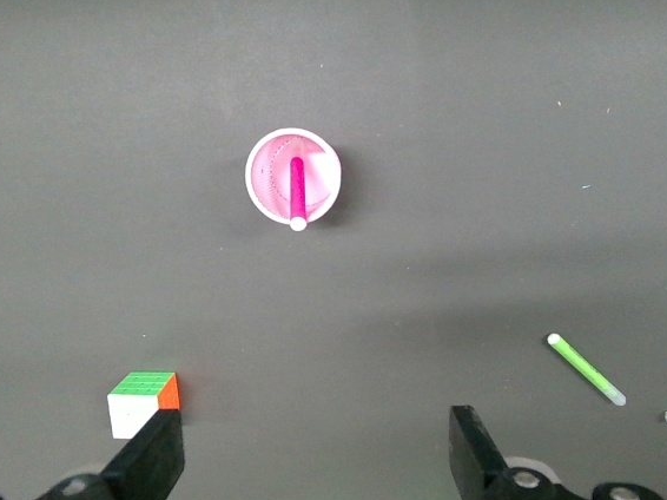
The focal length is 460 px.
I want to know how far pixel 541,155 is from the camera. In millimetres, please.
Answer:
505 mm
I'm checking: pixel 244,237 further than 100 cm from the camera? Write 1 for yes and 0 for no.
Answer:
0
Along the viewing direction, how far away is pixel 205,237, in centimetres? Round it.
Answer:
55 cm
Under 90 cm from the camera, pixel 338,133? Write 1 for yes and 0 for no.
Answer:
1
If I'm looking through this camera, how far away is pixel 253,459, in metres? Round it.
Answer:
0.61 m
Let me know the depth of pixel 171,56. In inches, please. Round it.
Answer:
20 in
